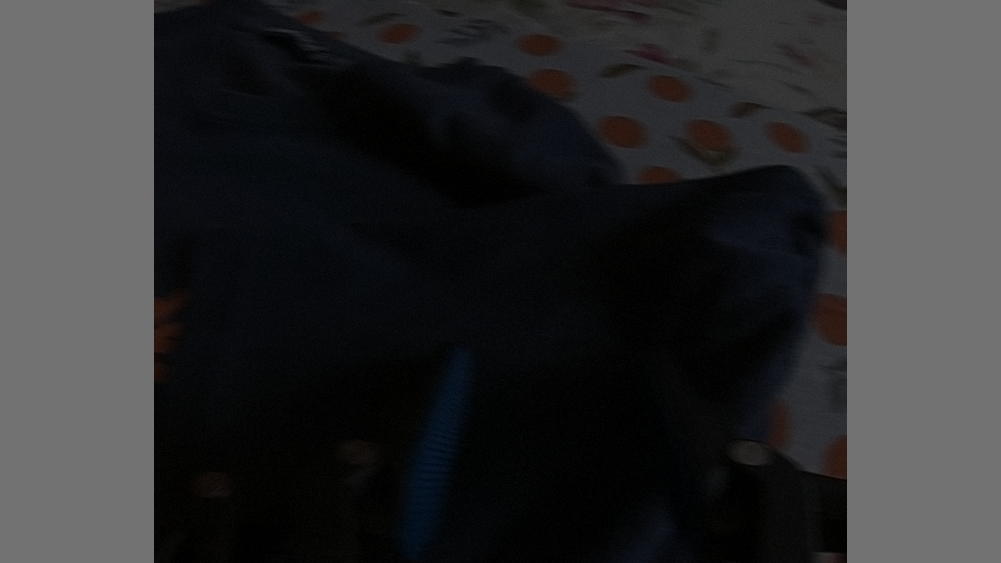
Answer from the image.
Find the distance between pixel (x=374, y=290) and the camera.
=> Around 14cm
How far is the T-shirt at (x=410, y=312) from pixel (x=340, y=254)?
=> Around 3cm
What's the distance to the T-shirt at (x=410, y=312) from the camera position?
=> Around 14cm
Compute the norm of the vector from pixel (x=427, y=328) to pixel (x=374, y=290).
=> Around 2cm
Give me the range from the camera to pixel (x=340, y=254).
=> Around 15cm
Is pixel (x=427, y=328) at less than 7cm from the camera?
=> No
